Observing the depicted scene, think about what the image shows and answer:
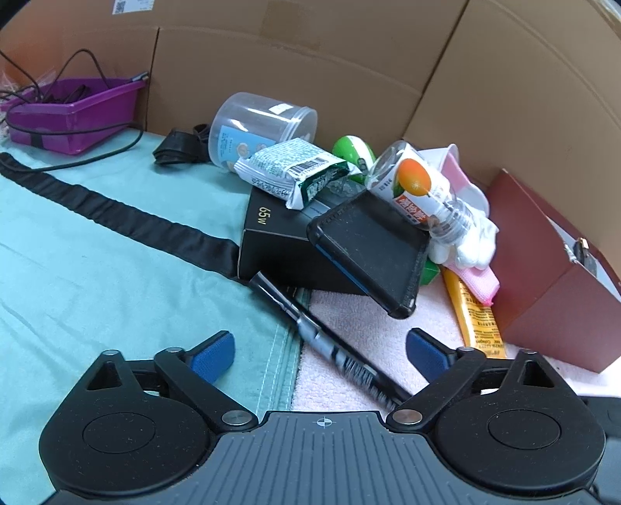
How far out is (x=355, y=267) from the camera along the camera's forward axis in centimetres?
14.3

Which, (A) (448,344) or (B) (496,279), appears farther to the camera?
(B) (496,279)

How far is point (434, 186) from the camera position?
19.4 cm

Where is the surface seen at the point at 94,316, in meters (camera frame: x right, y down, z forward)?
(-0.133, 0.031, 0.129)

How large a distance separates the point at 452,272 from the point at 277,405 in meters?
0.195

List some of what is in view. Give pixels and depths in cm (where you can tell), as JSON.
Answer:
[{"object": "black strap", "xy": [117, 210], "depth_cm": 19.7}, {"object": "maroon box", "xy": [551, 280], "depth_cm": 18.2}, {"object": "black marker", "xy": [311, 330], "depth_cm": 16.5}, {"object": "pink towel", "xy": [369, 323], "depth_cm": 20.1}, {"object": "purple bin", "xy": [74, 113]}]

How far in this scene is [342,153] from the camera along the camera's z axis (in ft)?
0.850

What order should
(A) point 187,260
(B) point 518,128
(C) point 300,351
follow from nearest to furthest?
(C) point 300,351 → (A) point 187,260 → (B) point 518,128

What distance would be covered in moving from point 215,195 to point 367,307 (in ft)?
0.558

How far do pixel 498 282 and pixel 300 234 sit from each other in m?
0.208

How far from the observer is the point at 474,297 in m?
0.240

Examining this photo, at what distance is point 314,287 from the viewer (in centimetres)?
20.7

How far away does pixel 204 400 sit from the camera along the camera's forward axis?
0.218 ft

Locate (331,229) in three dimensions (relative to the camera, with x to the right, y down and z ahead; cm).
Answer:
(0.5, -1.8, 15.3)

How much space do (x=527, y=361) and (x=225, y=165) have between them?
28.6cm

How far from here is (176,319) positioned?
15.3 cm

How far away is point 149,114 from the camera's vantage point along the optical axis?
0.306 m

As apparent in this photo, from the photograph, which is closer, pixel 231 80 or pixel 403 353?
pixel 403 353
